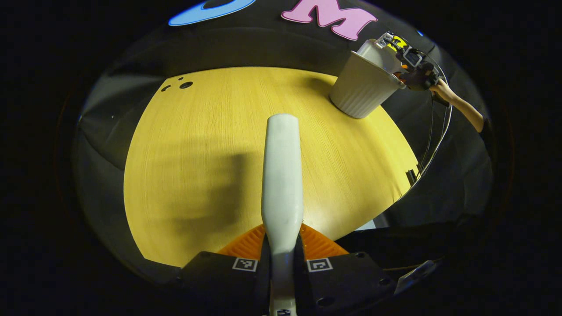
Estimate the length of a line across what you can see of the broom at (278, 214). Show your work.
Real size ≈ 3.4 cm
Endpoints: (261, 214), (303, 214)
Size in pixels = 303 - 261 = 42 px
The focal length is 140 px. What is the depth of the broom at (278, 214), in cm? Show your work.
Distance = focal length * real size / size in pixels = 140 * 3.4 / 42 = 11.3 cm
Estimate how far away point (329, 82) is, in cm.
55.0
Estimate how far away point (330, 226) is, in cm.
25.9
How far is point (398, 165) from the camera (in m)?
0.396
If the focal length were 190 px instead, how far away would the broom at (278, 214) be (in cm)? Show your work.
Distance = focal length * real size / size in pixels = 190 * 3.4 / 42 = 15.4 cm
